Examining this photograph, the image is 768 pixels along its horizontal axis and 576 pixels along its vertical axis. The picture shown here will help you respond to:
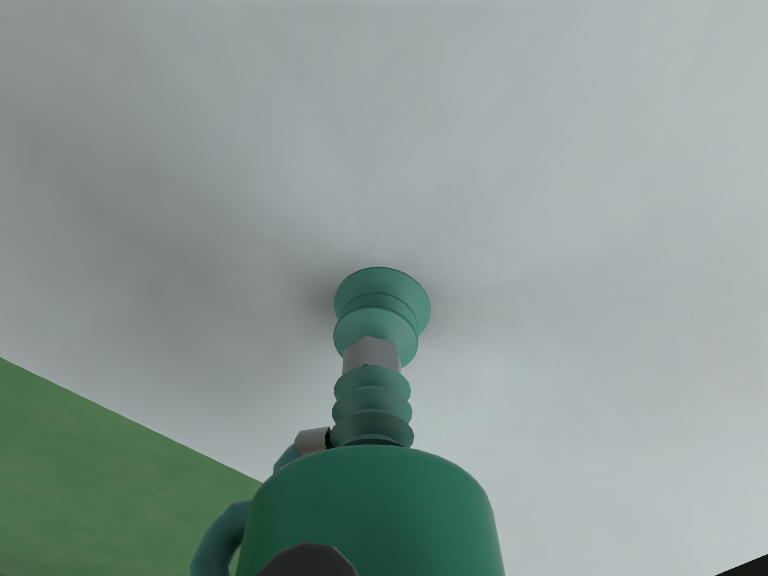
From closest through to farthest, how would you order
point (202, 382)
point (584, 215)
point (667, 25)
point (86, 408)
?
1. point (667, 25)
2. point (584, 215)
3. point (202, 382)
4. point (86, 408)

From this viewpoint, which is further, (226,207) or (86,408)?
(86,408)

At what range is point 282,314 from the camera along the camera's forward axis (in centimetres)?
13.0

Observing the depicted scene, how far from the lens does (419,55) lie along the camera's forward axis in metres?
0.09

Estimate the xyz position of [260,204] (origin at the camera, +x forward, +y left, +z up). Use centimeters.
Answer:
(11.3, 2.9, 1.9)

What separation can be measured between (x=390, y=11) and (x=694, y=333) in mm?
101

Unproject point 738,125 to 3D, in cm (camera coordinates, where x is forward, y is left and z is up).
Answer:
(9.2, -6.7, 3.1)

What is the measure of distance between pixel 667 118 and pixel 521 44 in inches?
1.25

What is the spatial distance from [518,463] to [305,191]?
105 mm

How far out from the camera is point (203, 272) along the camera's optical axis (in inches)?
4.95

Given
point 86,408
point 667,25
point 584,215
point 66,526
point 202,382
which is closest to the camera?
point 667,25

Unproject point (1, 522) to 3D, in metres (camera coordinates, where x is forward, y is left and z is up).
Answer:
(0.681, 0.534, -0.327)

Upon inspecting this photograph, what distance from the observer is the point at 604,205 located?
0.10 metres

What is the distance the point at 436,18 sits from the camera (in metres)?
0.09

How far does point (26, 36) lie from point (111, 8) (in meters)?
0.02

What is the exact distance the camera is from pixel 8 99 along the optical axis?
0.11 m

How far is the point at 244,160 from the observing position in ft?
0.35

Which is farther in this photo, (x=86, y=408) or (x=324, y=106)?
(x=86, y=408)

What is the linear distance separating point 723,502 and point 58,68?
211mm

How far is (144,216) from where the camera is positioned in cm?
11.9

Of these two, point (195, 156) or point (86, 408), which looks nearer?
point (195, 156)

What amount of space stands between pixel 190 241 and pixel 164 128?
2.8 centimetres

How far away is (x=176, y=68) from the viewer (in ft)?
0.32
